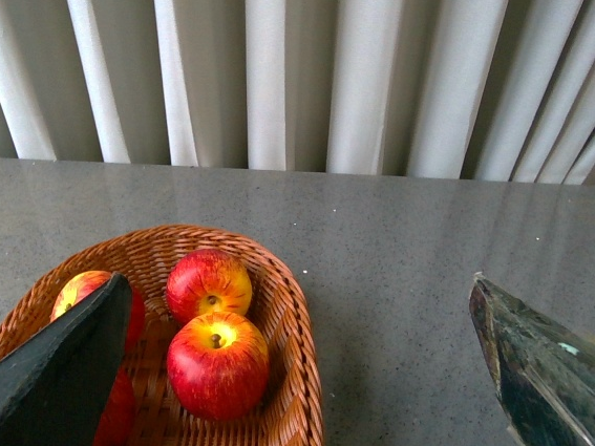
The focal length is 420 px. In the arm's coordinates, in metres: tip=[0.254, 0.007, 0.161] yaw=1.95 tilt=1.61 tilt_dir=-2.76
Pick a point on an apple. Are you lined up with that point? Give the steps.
Apple: pixel (218, 353)
Where the gripper would land if it went straight down: below the picture
Gap right in the picture ≈ -0.031 m
Gap up in the picture ≈ 0.116 m
Picture right, in the arm's axes = (cos(yaw), sin(yaw)) = (cos(1.95), sin(1.95)) = (-0.370, 0.929)
Picture up, in the arm's axes = (-sin(yaw), cos(yaw)) = (-0.929, -0.370)
Move = gap right · picture right + gap up · picture up = -0.031 · (-0.370, 0.929) + 0.116 · (-0.929, -0.370) = (-0.096, -0.072) m
Target = tip + move = (0.254, 0.007) + (-0.096, -0.072) = (0.158, -0.065) m
Distance to move = √((-0.096)² + (-0.072)²) = 0.120 m
Lined up (within 0.02 m)? 0.120 ≥ 0.02, so no
